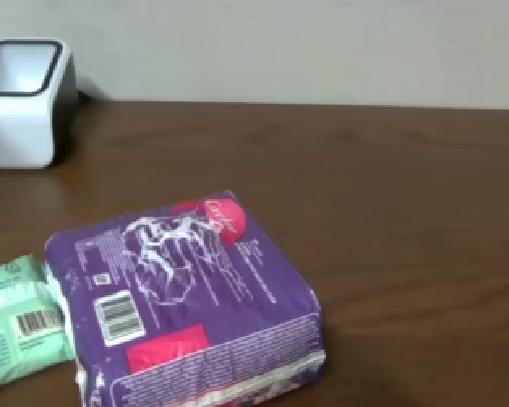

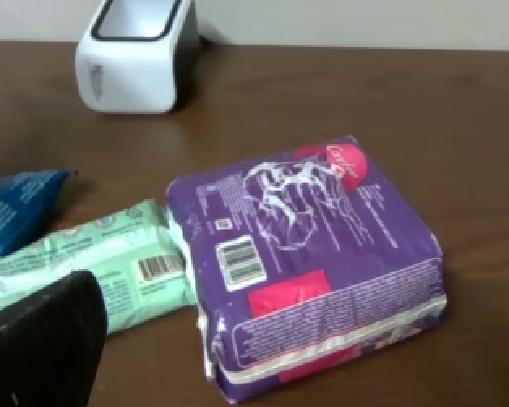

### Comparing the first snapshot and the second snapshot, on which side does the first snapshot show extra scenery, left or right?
right

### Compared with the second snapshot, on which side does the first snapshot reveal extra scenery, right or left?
right

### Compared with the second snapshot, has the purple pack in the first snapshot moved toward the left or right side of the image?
left

